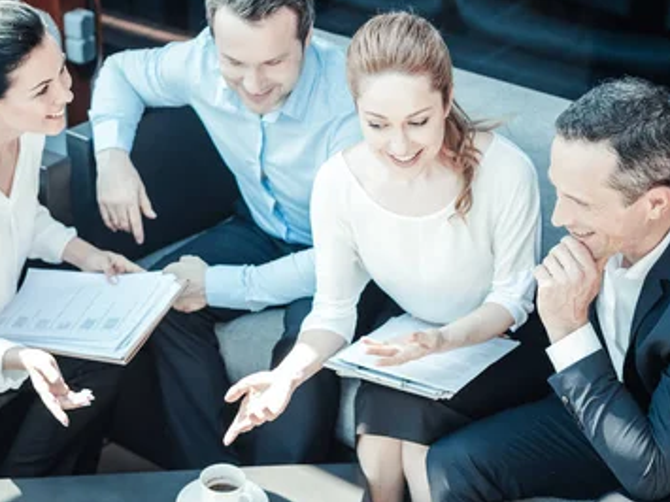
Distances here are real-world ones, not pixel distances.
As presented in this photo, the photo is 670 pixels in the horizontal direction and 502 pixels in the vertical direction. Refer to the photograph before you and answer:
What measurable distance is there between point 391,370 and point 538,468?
318 millimetres

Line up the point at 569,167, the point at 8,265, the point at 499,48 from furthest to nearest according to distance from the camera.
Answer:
1. the point at 499,48
2. the point at 8,265
3. the point at 569,167

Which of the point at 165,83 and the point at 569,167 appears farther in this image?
the point at 165,83

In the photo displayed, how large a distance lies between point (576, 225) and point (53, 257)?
1.21 m

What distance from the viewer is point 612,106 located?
2402mm

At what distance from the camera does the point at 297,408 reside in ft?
9.46

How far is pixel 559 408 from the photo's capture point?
2.74 metres

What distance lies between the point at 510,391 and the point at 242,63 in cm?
85

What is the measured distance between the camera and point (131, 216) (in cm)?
316

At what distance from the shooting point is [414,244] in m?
2.79

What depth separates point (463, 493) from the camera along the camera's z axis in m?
2.61

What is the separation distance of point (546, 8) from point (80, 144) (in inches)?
69.2

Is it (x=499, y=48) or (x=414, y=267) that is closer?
(x=414, y=267)

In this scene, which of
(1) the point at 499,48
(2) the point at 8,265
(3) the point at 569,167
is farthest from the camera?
(1) the point at 499,48

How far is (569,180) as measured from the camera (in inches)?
95.3

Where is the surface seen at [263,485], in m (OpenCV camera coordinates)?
(-0.12, 0.40, 2.48)

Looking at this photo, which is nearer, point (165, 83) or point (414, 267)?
point (414, 267)

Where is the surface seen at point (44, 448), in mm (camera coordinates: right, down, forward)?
(-598, 406, 2962)

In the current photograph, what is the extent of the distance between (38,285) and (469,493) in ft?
3.27

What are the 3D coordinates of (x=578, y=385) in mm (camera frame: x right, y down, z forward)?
(413, 229, 2489)

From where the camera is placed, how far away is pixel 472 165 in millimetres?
2744

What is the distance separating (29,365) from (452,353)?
2.58ft

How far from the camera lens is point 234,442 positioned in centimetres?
312
